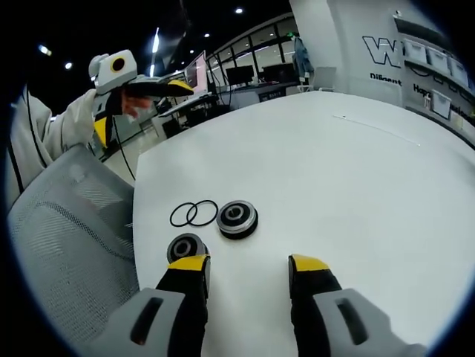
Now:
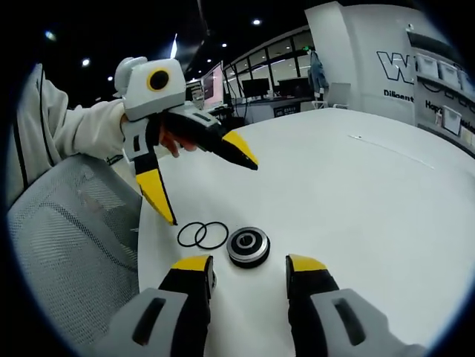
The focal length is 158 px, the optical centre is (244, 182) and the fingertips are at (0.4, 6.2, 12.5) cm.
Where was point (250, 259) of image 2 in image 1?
[239, 230]
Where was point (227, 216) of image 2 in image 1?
[216, 195]
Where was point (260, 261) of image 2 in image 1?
[248, 231]
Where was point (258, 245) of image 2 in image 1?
[246, 215]
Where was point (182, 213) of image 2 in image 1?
[173, 196]
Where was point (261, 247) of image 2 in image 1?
[249, 217]
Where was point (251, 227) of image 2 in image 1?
[239, 201]
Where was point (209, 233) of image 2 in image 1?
[200, 211]
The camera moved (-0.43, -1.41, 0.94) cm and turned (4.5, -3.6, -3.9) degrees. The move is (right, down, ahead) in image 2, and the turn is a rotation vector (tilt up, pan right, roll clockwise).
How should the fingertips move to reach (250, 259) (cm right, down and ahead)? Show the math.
Same point in image 1: (239, 230)
Lens distortion: too large to triangulate
Depth ≈ 13.1 cm
Right of the camera ≈ 0.5 cm
Down from the camera ≈ 7.0 cm
Offset = (right, down, depth) - fingertips = (0.5, 7.0, 13.1) - (0.4, 6.2, 12.5) = (0.1, 0.8, 0.6) cm
Between the fingers? maybe
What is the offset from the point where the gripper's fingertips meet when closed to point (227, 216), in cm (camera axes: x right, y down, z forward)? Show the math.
Same point in image 1: (216, 195)
Lens distortion: too large to triangulate
Depth ≈ 21.0 cm
Right of the camera = (x - centre x) · depth / focal length = (227 - 244) · 21.0 / 158 = -2.3 cm
Down from the camera = (y - centre y) · depth / focal length = (216 - 182) · 21.0 / 158 = 4.5 cm
Offset = (right, down, depth) - fingertips = (-2.3, 4.5, 21.0) - (0.4, 6.2, 12.5) = (-2.7, -1.7, 8.5) cm
Between the fingers? no
